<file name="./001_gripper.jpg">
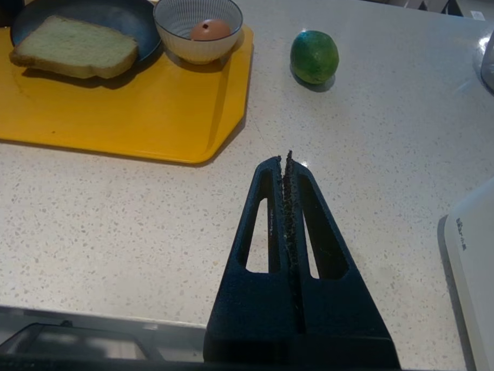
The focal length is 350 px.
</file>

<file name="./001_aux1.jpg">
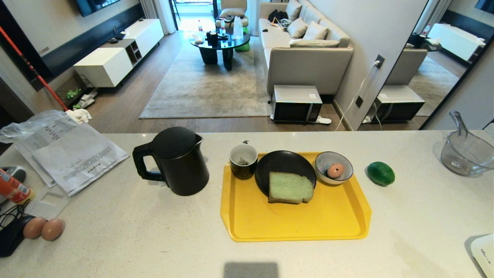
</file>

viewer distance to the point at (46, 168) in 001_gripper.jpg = 15 inches
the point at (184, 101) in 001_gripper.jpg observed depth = 18 inches
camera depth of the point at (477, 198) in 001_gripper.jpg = 13 inches
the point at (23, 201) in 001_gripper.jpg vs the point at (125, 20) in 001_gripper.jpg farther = The point at (125, 20) in 001_gripper.jpg
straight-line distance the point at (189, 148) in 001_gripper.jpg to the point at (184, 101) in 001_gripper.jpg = 3 inches
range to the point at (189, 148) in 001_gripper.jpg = 16 inches
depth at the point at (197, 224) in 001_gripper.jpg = 15 inches
